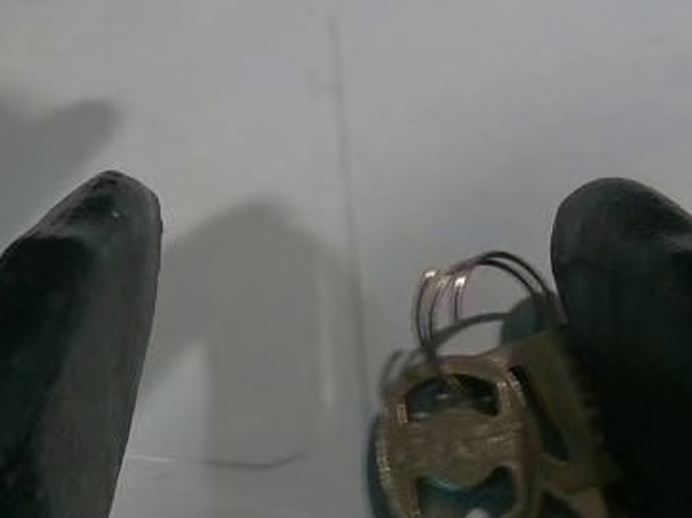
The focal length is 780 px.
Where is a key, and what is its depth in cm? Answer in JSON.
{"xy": [454, 446], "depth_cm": 9.3}
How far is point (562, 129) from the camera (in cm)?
13.1
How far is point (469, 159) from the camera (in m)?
0.130
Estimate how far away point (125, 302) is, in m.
0.085
